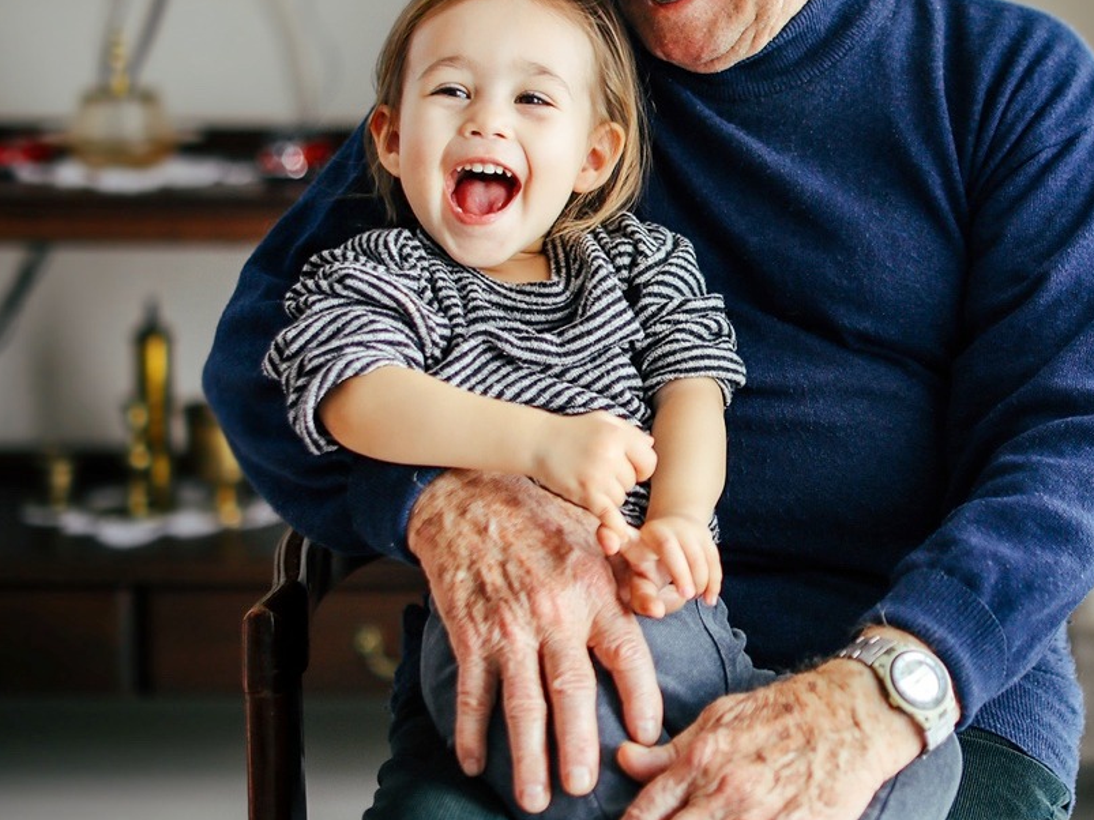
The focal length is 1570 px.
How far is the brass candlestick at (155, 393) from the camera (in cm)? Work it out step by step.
Endpoints: (152, 300), (152, 510)
Actual size ≈ 39.4 cm
Apparent size = 510 − 300 = 210 px
Depth = focal length × actual size ÷ apparent size = 1570 × 39.4 ÷ 210 = 294.6 cm
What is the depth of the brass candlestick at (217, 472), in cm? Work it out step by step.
Endpoints: (186, 405), (239, 519)
Actual size ≈ 23.5 cm
Apparent size = √((239 − 186)² + (519 − 405)²) = 126 px
Depth = focal length × actual size ÷ apparent size = 1570 × 23.5 ÷ 126 = 292.8 cm
